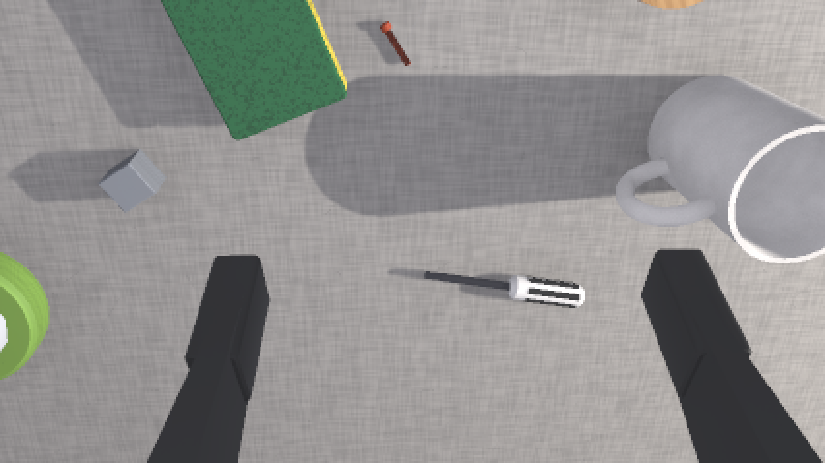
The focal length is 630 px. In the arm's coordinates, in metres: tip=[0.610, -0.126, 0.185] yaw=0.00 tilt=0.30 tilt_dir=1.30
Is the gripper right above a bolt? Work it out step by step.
Bolt: pixel (394, 41)
Where the gripper would land: (389, 47)
Error right in the image ≈ 0.003 m
Error up in the image ≈ 0.004 m
Image right, in the arm's axes = (cos(yaw), sin(yaw)) = (cos(0.00), sin(0.00)) = (1.000, 0.000)
Image up, in the arm's axes = (-sin(yaw), cos(yaw)) = (0.000, 1.000)
Move = error right × image right + error up × image up = 0.003 × (1.000, 0.000) + 0.004 × (0.000, 1.000) = (0.003, 0.004) m
Target = tip + move = (0.610, -0.126) + (0.003, 0.004) = (0.613, -0.122) m
Length of the move = √(0.003² + 0.004²) = 0.005 m
Lined up (within 0.02 m)? 0.005 < 0.02, so yes
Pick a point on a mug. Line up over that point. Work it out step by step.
Mug: pixel (779, 190)
Where the gripper would land: (389, 47)
Error right in the image ≈ 0.213 m
Error up in the image ≈ -0.082 m
Image right, in the arm's axes = (cos(yaw), sin(yaw)) = (cos(0.00), sin(0.00)) = (1.000, 0.000)
Image up, in the arm's axes = (-sin(yaw), cos(yaw)) = (0.000, 1.000)
Move = error right × image right + error up × image up = 0.213 × (1.000, 0.000) + (-0.082) × (0.000, 1.000) = (0.213, -0.082) m
Target = tip + move = (0.610, -0.126) + (0.213, -0.082) = (0.823, -0.208) m
Length of the move = √(0.213² + (-0.082)²) = 0.228 m
Already lined up (within 0.02 m)? 0.228 ≥ 0.02, so no
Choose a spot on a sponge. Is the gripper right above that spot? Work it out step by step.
Sponge: pixel (248, 22)
Where the gripper would land: (389, 47)
Error right in the image ≈ -0.069 m
Error up in the image ≈ 0.021 m
Image right, in the arm's axes = (cos(yaw), sin(yaw)) = (cos(0.00), sin(0.00)) = (1.000, 0.000)
Image up, in the arm's axes = (-sin(yaw), cos(yaw)) = (0.000, 1.000)
Move = error right × image right + error up × image up = -0.069 × (1.000, 0.000) + 0.021 × (0.000, 1.000) = (-0.069, 0.021) m
Target = tip + move = (0.610, -0.126) + (-0.069, 0.021) = (0.541, -0.105) m
Length of the move = √((-0.069)² + 0.021²) = 0.072 m
Lined up (within 0.02 m)? 0.072 ≥ 0.02, so no
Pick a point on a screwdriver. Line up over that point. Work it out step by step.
Screwdriver: pixel (523, 287)
Where the gripper would land: (389, 47)
Error right in the image ≈ 0.078 m
Error up in the image ≈ -0.151 m
Image right, in the arm's axes = (cos(yaw), sin(yaw)) = (cos(0.00), sin(0.00)) = (1.000, 0.000)
Image up, in the arm's axes = (-sin(yaw), cos(yaw)) = (0.000, 1.000)
Move = error right × image right + error up × image up = 0.078 × (1.000, 0.000) + (-0.151) × (0.000, 1.000) = (0.078, -0.151) m
Target = tip + move = (0.610, -0.126) + (0.078, -0.151) = (0.688, -0.277) m
Length of the move = √(0.078² + (-0.151)²) = 0.170 m
Already lined up (within 0.02 m)? 0.170 ≥ 0.02, so no
